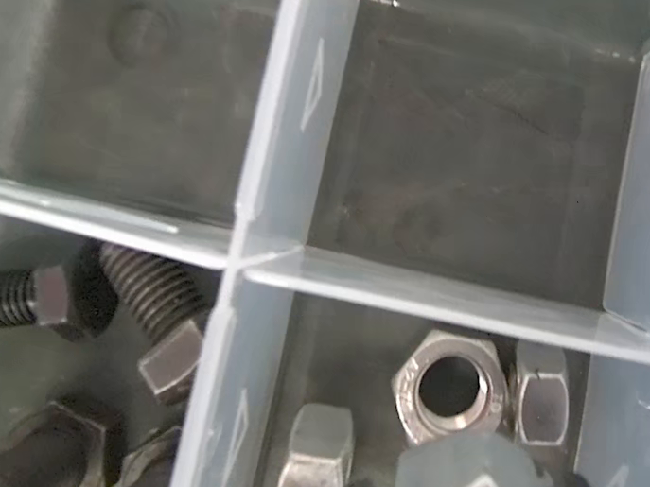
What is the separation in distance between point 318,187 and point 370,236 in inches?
0.64

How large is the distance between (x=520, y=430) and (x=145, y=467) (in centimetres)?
7.8

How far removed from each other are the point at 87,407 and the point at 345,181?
0.072 metres

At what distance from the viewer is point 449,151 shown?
0.150 metres

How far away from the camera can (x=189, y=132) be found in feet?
0.522

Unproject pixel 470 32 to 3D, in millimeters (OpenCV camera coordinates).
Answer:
(36, -48, 147)

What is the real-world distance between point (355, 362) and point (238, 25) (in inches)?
3.14

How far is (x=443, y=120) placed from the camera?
0.150 meters

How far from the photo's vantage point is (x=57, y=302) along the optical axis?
0.144 meters

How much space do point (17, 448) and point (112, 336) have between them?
28 millimetres

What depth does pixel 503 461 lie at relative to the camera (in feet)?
0.298

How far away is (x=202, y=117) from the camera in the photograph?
159 millimetres

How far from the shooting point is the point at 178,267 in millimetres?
146

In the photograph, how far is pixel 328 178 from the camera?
0.506 ft

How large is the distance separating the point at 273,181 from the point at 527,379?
63mm

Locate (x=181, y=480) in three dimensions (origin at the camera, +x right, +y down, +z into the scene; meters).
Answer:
(-0.019, 0.031, 0.102)

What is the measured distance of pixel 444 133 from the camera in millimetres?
150

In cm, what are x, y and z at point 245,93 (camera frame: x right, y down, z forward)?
(-1.7, -3.4, 15.7)
